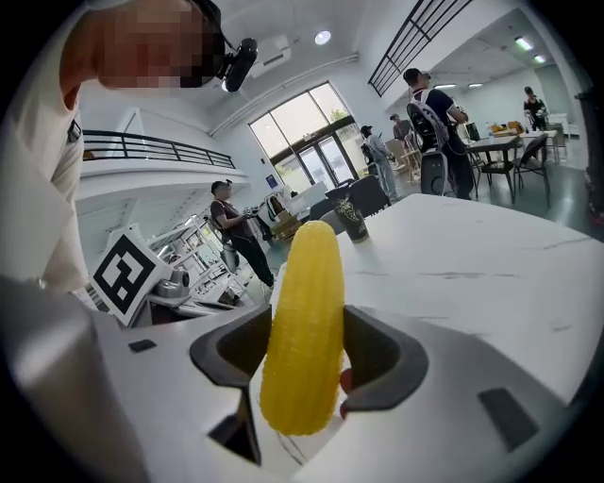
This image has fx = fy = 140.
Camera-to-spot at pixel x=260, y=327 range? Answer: The depth at the spot at pixel x=260, y=327 is 0.07 m.
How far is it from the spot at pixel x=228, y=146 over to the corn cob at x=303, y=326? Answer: The real-world distance between the spot at pixel x=228, y=146 and the corn cob at x=303, y=326 is approximately 6.27 m.
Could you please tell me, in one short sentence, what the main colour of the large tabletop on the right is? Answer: The tabletop is mainly white.
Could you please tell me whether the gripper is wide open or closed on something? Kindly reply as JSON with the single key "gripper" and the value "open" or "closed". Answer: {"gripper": "closed"}
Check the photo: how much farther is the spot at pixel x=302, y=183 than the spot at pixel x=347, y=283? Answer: In this image, the spot at pixel x=302, y=183 is behind the spot at pixel x=347, y=283 by roughly 4.62 m.
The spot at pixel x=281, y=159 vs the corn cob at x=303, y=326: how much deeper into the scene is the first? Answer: Seen from the camera, the spot at pixel x=281, y=159 lies further off than the corn cob at x=303, y=326 by about 4.61 m.
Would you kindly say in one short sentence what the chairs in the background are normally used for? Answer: Chairs are normally used for sitting on.
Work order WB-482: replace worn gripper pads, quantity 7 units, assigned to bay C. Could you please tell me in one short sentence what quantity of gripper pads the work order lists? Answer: The work order lists 7 units.
